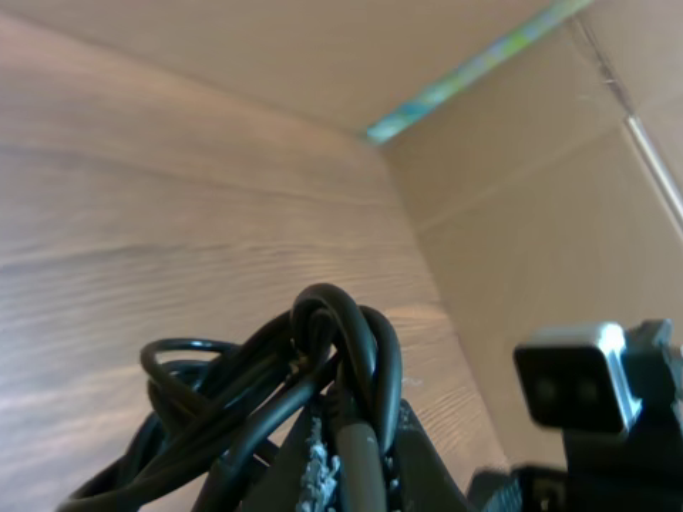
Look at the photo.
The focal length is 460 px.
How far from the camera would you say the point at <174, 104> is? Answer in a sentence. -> The distance between the camera and the point at <174, 104> comes out to 0.594 m.
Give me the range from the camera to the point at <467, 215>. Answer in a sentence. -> The point at <467, 215> appears at a camera distance of 0.891 m.
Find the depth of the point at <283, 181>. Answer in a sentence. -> Judging by eye, the point at <283, 181> is 0.698 m from the camera.
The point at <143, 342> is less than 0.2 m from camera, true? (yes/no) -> No
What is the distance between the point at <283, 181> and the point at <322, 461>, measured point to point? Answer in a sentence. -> The distance separating the point at <283, 181> and the point at <322, 461> is roughly 0.650 m.
